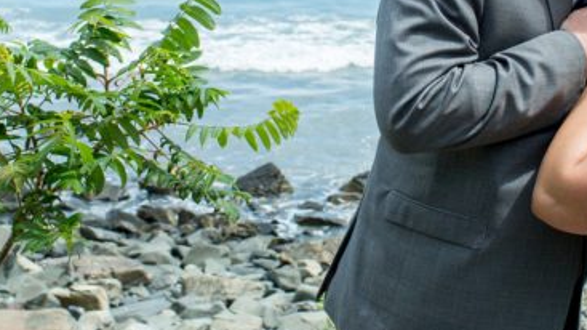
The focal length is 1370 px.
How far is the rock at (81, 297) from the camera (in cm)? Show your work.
Edge pixels: (54, 297), (109, 297)
Actual size ~ 37.8 cm
Size in the image = 109 - 54 = 55 px
Depth = focal length * actual size / size in the image = 1370 * 37.8 / 55 = 941.6 cm
